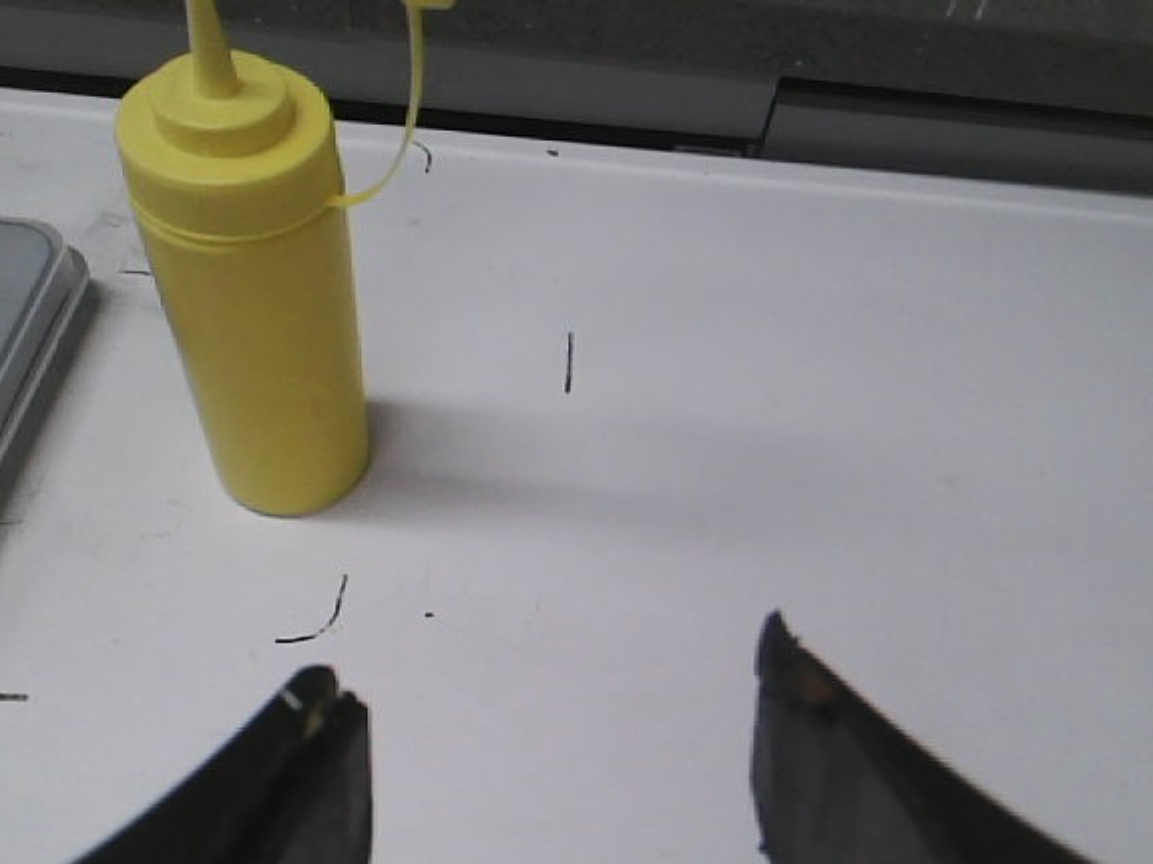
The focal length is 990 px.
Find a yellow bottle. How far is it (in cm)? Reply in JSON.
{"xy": [227, 139], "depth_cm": 27.0}
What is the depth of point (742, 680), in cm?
37.2
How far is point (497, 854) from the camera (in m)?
0.327
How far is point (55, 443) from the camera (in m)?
0.408
